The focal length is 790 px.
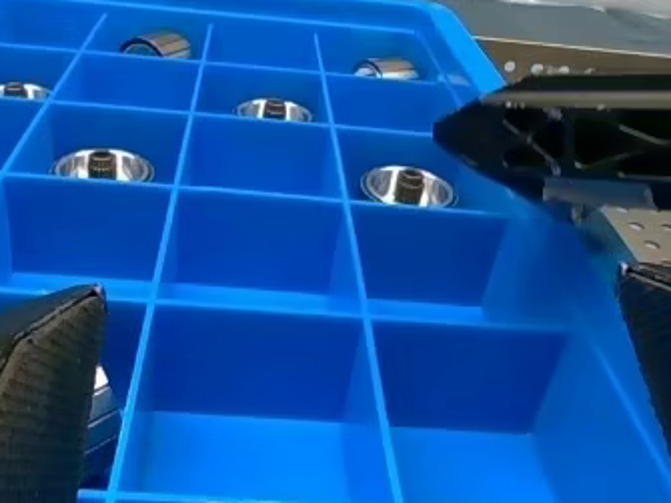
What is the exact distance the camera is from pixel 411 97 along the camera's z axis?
0.314 meters

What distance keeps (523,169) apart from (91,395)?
135 mm

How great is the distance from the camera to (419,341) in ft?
0.632

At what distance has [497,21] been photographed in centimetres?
58.2

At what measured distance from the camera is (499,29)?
1.856 feet

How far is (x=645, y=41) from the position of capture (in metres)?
0.598

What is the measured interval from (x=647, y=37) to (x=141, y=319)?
545 millimetres

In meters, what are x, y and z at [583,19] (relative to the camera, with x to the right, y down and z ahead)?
(0.196, -0.184, 0.620)

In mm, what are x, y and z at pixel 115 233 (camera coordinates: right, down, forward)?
(-64, -5, 227)

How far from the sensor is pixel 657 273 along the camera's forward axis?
0.322 feet

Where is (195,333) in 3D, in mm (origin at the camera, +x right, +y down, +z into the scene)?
(-33, 19, 185)

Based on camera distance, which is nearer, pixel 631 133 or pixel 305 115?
pixel 631 133

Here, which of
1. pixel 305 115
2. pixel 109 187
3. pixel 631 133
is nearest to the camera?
pixel 631 133

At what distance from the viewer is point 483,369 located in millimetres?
199

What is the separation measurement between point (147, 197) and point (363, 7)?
0.175 metres

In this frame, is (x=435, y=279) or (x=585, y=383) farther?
(x=435, y=279)

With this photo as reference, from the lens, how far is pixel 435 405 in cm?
20.5

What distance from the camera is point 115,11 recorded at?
1.107 feet

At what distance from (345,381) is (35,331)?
123 mm

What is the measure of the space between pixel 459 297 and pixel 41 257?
0.127 m

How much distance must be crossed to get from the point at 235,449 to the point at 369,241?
0.074m

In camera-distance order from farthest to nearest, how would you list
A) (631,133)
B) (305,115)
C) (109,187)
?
(305,115), (109,187), (631,133)
